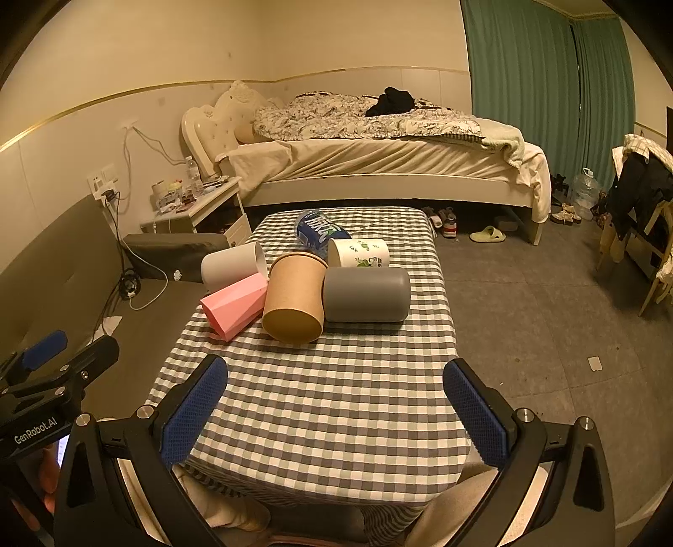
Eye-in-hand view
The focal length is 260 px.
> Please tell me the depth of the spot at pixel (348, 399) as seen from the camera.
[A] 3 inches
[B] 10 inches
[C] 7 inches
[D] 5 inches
[B] 10 inches
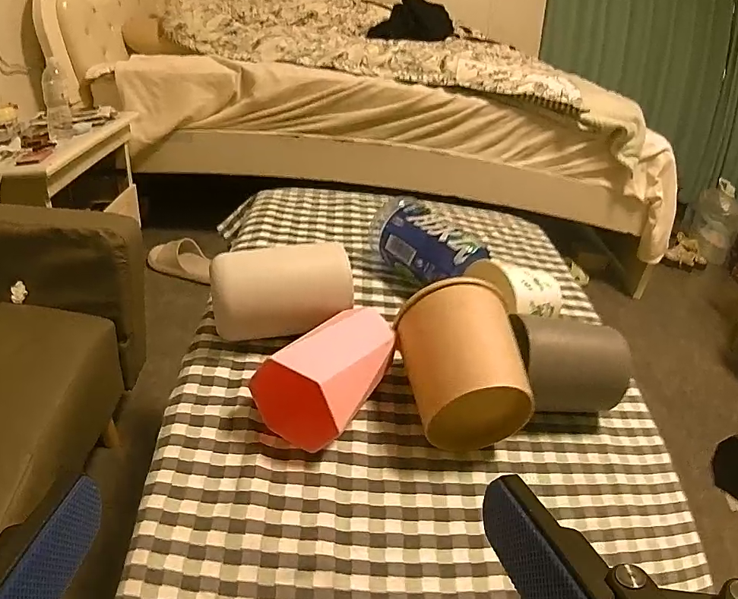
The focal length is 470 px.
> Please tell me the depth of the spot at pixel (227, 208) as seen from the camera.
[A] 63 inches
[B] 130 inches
[A] 63 inches
